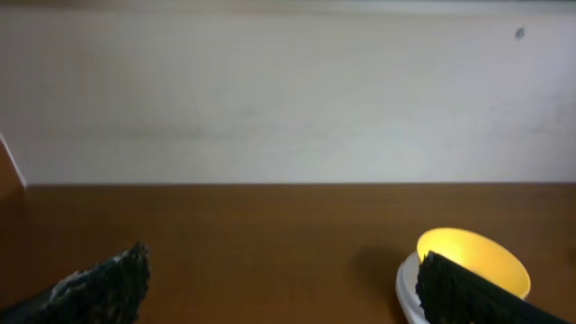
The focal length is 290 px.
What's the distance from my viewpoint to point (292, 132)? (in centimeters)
63.6 centimetres.
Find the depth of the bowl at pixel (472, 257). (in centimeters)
39.5 centimetres.
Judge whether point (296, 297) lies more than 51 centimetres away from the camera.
No.
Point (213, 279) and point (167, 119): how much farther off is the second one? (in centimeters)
18.7 centimetres.
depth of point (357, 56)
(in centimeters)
57.2 centimetres.
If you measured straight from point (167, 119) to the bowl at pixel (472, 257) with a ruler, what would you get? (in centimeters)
59.2 centimetres.
